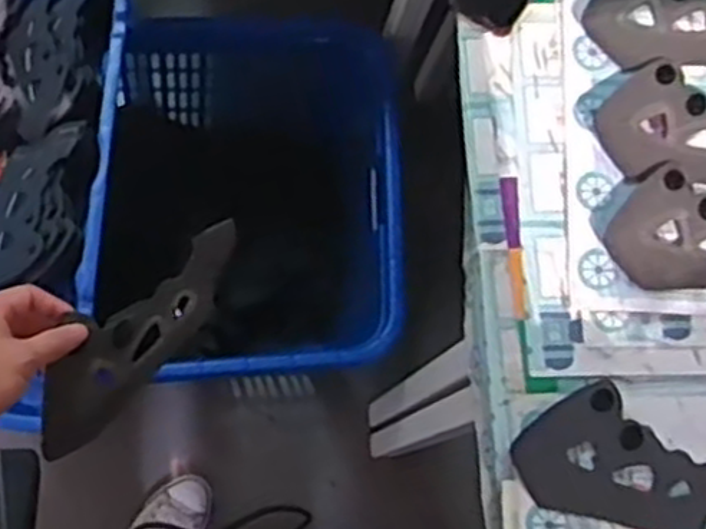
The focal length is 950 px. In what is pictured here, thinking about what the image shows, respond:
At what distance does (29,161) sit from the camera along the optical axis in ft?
4.076

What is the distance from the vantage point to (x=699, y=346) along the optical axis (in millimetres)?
990

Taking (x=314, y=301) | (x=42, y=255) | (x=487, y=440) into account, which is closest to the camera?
(x=487, y=440)

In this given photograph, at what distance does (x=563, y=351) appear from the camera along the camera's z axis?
3.159ft

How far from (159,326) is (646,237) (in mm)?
503

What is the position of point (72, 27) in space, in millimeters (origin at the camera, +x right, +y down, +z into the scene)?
(-384, -320, 1261)

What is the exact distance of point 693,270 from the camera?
100.8 centimetres

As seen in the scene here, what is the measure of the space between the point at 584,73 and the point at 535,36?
0.064 metres

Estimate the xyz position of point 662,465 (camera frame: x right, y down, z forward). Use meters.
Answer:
(0.290, 0.196, 0.954)

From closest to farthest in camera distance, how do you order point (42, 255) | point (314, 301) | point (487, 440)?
point (487, 440) < point (42, 255) < point (314, 301)

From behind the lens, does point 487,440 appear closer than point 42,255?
Yes

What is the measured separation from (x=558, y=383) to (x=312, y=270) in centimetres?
70.8

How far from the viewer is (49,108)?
1.246 meters

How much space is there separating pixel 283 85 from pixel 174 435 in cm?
63.1

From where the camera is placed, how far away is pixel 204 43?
1.558m

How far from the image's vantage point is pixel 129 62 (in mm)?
1565

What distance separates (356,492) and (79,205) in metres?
0.764

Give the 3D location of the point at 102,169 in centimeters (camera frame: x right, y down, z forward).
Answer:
(-31.3, -11.7, 114.7)

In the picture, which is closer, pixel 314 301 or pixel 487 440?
pixel 487 440

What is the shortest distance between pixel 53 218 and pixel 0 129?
0.168 m

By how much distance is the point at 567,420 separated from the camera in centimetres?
93.6

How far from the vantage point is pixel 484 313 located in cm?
96.8
